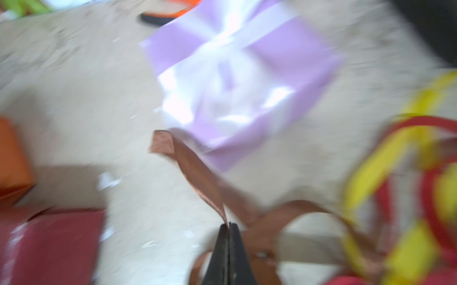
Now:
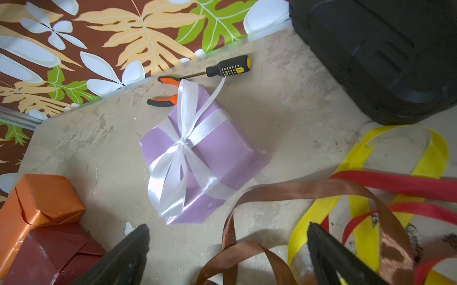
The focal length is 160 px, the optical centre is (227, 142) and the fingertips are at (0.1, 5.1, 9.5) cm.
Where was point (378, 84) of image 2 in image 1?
out of view
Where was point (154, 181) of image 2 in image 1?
[177, 89]
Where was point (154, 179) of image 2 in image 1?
[179, 87]
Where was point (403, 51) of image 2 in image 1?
out of view
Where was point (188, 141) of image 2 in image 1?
[236, 39]
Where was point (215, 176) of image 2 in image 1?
[285, 88]
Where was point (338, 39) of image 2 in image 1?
out of view
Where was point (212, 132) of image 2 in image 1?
[278, 28]
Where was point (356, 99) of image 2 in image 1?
[432, 36]
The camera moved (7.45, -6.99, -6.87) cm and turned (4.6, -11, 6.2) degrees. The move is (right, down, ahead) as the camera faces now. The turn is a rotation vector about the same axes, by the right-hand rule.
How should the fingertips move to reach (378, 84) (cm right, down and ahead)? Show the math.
Match in image 1: out of view, so can't triangulate
Depth: about 16.7 cm
Right of the camera: about 15.8 cm
Down from the camera: about -5.6 cm
From the fingertips = (right, down, depth) - fingertips = (15.8, -5.6, 16.7) - (0.1, 5.1, 9.5) = (15.7, -10.7, 7.2) cm
Between the fingers? no
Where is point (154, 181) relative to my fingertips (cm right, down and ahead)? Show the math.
Match in image 1: (177, 89)
Lens distortion: small
With the camera's turn undone = (177, 89) rotated by (-4.6, 11, -6.2) degrees = (205, 109)
Shift in y = 109 - 181 = -72 px
Pixels from centre = 109 - 142 = -33 px
Depth = (focal length * move down - pixels from centre * move ahead) / shift = (160 * (-6.99) - (-33) * (-6.87)) / (-72) = (-1118.4 - 226.71) / (-72) = -1345.11 / (-72) = 18.7 cm
Right of the camera: about -8.6 cm
Down from the camera: about 4.3 cm
From the fingertips = (right, down, depth) - fingertips = (-8.6, 4.3, 18.7) - (0.1, 5.1, 9.5) = (-8.7, -0.8, 9.2) cm
Between the fingers? no
